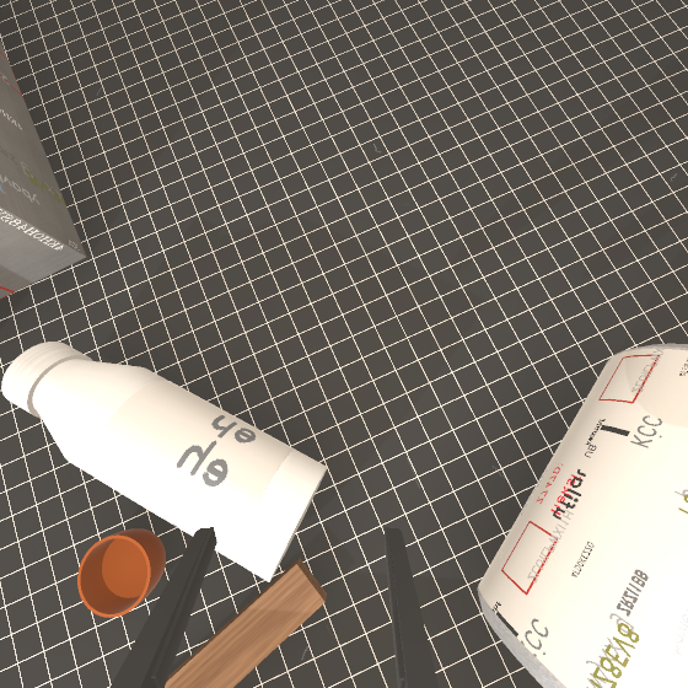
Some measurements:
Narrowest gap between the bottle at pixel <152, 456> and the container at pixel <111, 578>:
19 mm
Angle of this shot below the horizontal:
78°
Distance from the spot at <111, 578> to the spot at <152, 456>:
77 mm
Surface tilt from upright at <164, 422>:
57°
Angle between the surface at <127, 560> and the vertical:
90°
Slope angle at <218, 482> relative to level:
11°
